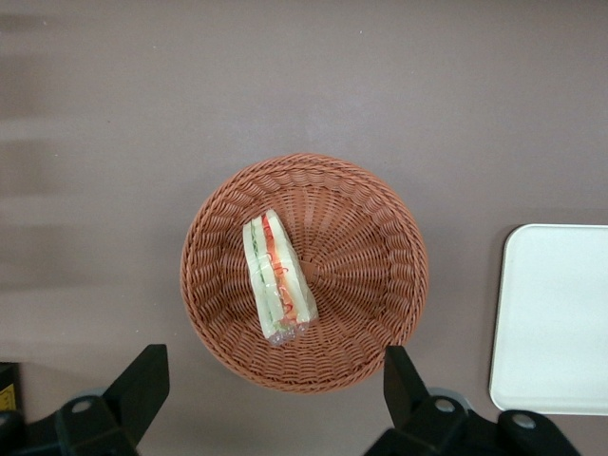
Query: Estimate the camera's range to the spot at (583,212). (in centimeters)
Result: About 47.6 centimeters from the camera.
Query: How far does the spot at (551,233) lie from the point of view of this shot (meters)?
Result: I'd say 0.478 meters.
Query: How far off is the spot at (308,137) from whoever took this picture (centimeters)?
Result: Depth: 46.6 centimeters.
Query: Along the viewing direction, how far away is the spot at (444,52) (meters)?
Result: Estimated at 0.449 meters.
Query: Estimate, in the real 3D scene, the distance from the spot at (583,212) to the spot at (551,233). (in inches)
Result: Somewhere around 1.9 inches.
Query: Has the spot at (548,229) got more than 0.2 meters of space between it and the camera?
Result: Yes.
